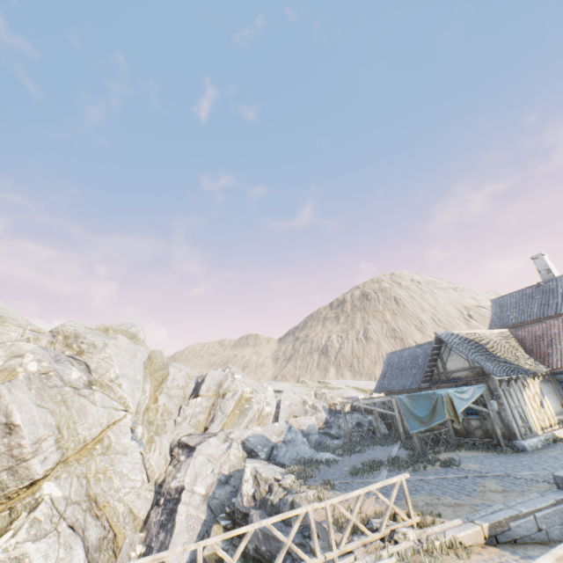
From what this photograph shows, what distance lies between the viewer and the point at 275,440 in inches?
778

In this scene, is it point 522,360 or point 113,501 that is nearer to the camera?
point 113,501

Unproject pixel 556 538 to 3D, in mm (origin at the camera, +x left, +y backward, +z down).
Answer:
(-7370, -7547, 6898)

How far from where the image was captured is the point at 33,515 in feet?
40.7

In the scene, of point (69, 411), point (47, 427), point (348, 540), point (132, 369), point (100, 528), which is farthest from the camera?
point (132, 369)

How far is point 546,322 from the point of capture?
1880cm

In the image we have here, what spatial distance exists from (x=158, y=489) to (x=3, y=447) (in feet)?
26.8

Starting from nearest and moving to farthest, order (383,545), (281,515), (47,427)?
1. (281,515)
2. (383,545)
3. (47,427)

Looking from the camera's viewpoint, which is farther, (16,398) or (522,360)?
(522,360)

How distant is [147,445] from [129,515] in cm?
363

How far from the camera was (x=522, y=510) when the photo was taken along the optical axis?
7.67 meters

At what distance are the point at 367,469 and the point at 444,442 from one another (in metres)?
5.75

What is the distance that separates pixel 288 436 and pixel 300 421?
3.95 meters

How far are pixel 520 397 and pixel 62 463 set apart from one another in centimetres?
2466

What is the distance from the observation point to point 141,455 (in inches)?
688

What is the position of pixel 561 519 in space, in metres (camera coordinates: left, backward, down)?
(-7.75, -7.79, 6.58)

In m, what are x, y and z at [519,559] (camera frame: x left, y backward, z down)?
(-5.32, -6.29, 6.22)

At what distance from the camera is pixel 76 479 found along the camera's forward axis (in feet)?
47.8

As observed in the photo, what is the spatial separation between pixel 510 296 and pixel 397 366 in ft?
41.4

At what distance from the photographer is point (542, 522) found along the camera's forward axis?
764cm

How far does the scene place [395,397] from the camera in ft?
68.0

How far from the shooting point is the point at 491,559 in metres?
6.24
